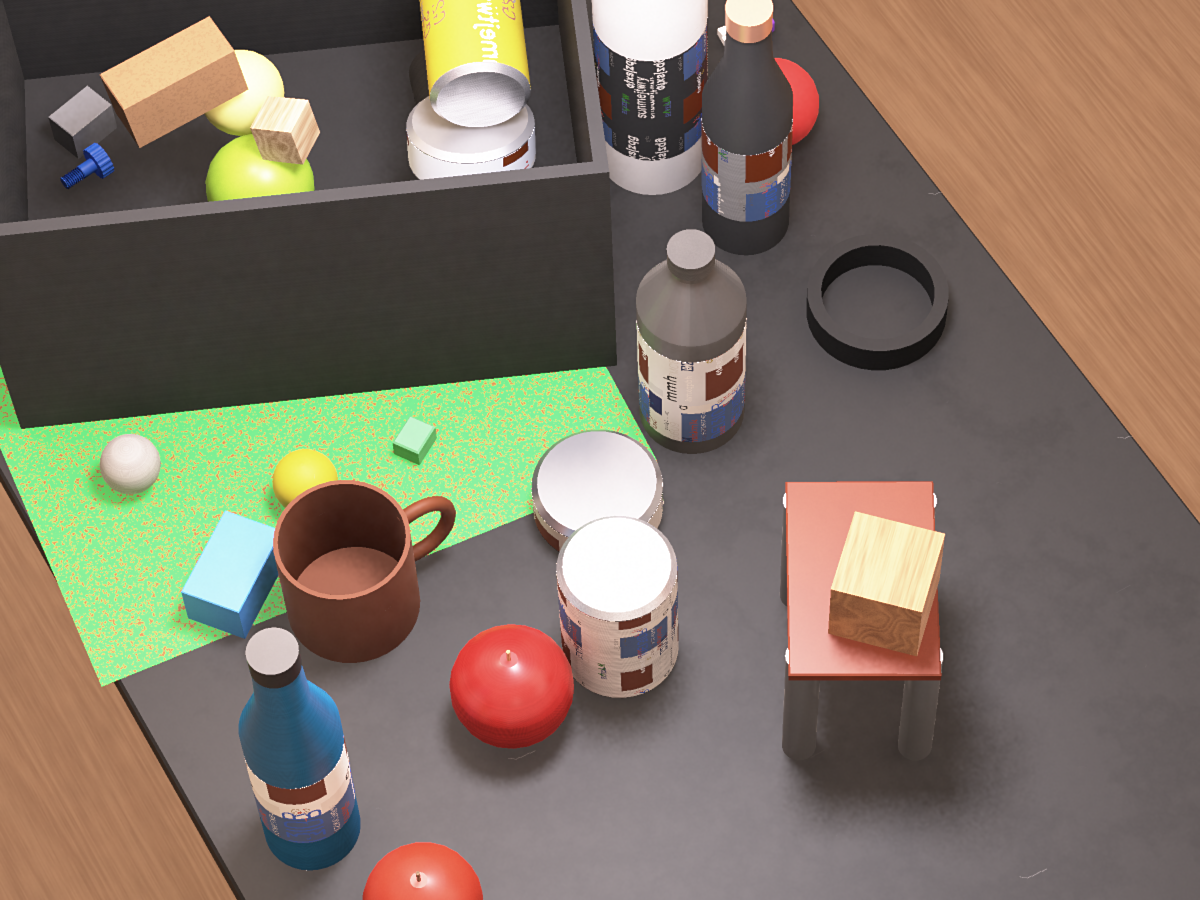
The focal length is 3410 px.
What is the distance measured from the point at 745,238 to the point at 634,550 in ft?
1.038

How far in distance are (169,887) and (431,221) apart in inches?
46.08

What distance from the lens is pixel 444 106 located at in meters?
2.223

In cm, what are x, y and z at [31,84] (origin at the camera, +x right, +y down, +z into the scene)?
(-40.3, -25.9, 242.3)

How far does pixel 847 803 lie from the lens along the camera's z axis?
2.118 m

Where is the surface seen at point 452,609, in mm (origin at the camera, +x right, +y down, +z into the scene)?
(-95, 103, 2196)

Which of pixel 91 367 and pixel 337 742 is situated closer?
pixel 337 742

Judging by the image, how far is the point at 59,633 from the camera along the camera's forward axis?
3263mm

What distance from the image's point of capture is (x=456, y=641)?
218.4 cm

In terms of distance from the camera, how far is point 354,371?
2.261 meters

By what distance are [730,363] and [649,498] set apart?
0.335 ft

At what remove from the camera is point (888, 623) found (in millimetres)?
2011

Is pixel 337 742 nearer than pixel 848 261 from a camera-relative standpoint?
Yes

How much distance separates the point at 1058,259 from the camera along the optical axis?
11.344 feet

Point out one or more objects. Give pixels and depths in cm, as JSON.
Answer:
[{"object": "block", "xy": [82, 121], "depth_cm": 237.0}]

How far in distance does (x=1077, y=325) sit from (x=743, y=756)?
4.506 ft

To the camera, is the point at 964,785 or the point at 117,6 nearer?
the point at 964,785

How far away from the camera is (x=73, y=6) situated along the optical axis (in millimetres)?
2363
